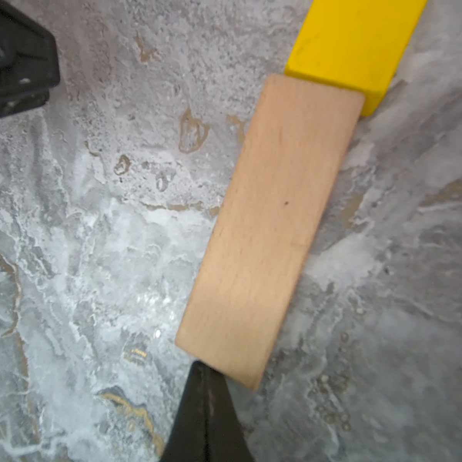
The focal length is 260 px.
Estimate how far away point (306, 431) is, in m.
0.087
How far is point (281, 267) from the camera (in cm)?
7.8
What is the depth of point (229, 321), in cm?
8.1
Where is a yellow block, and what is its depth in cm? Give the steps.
Position in the image: (354, 35)
Opposite edges: (306, 18), (399, 60)
Size in the image = √((399 - 306)² + (60 - 18)²) = 102 px
Real size ≈ 2.9 cm
Distance from the camera = focal length × real size / size in the image = 260 × 2.9 / 102 = 7.4 cm
